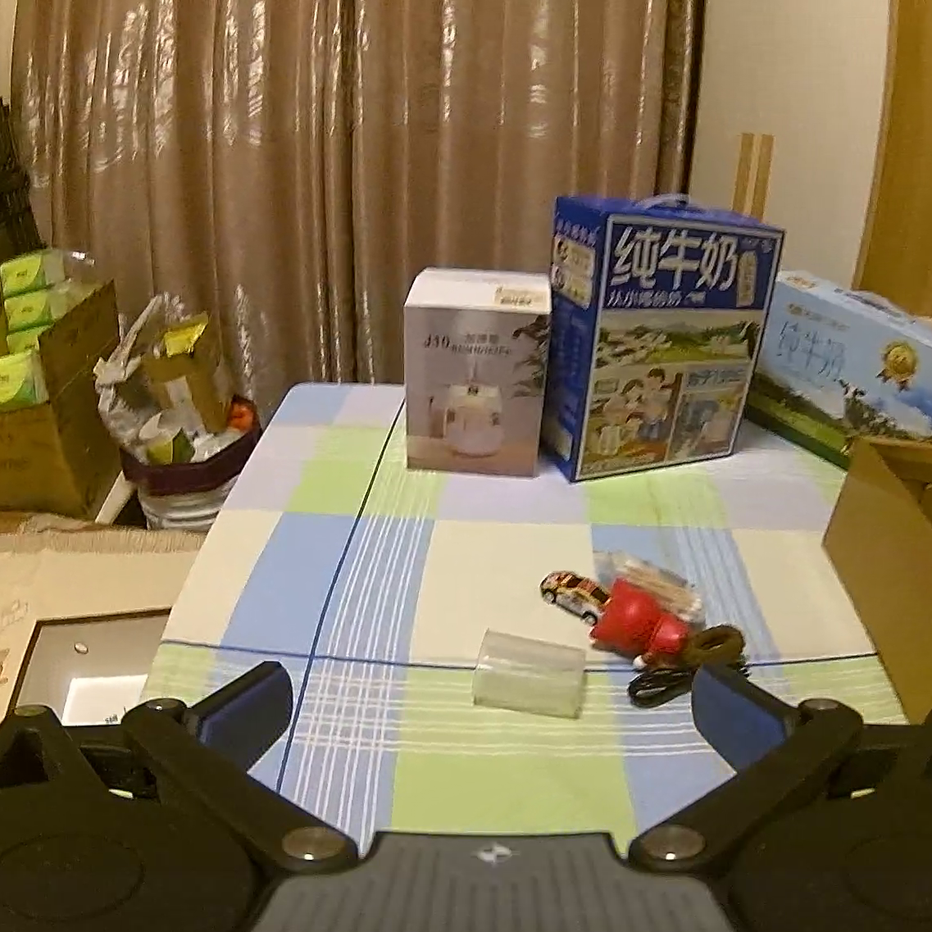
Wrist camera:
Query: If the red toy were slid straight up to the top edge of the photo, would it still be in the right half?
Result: yes
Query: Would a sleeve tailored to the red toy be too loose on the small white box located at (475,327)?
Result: no
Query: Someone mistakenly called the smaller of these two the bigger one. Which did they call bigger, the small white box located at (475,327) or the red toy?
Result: the red toy
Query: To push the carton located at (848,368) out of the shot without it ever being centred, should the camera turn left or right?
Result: left
